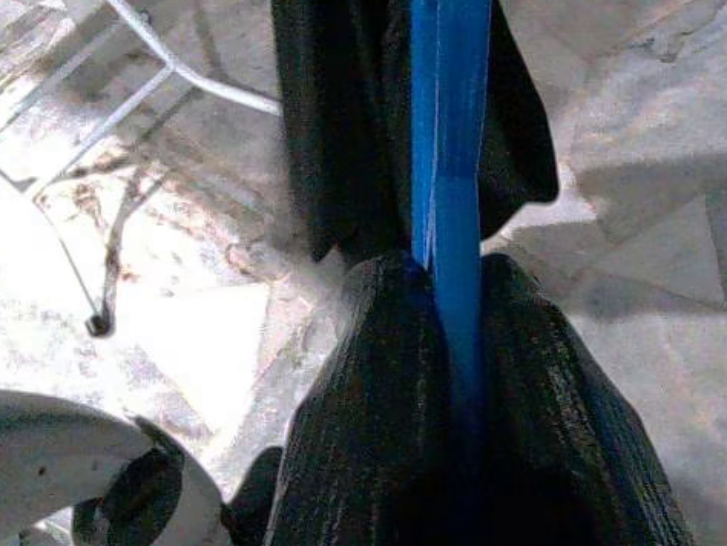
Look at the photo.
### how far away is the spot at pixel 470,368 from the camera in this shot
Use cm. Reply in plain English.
The camera is 7.1 centimetres from the spot at pixel 470,368.

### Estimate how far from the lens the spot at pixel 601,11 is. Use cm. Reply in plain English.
The depth is 102.4 centimetres.

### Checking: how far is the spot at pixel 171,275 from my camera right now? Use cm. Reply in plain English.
Roughly 102.3 centimetres from the viewpoint.

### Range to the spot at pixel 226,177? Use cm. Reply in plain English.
109.1 centimetres.

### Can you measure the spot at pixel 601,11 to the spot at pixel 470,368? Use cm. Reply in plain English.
About 112.5 centimetres, straight-line.

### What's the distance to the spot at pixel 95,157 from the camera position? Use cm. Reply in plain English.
It's about 121.4 centimetres away.

